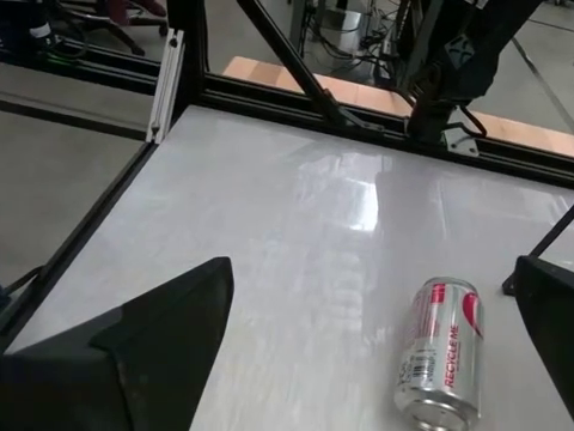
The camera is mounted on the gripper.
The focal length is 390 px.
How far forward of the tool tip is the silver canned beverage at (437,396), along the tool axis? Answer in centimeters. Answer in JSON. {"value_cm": 11.9}
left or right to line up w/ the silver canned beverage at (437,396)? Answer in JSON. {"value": "right"}
